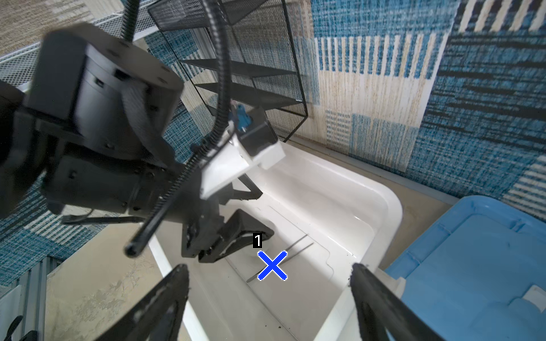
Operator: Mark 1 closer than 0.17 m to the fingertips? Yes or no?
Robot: No
